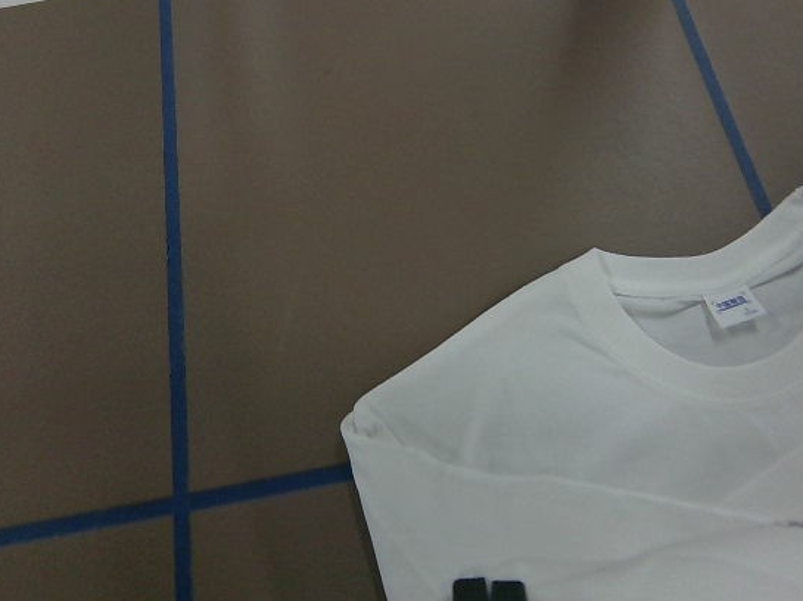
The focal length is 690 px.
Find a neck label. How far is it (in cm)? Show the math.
Pixel: (733, 307)
Edges: (710, 314), (755, 299)
Apparent size = √((755 − 710)² + (314 − 299)²) = 47 px
Actual size ≈ 3.1 cm
Distance from the camera = focal length × actual size / apparent size = 690 × 3.1 / 47 = 45.5 cm
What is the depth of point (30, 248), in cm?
46.9
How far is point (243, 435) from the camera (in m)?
0.416
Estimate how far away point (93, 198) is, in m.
0.482
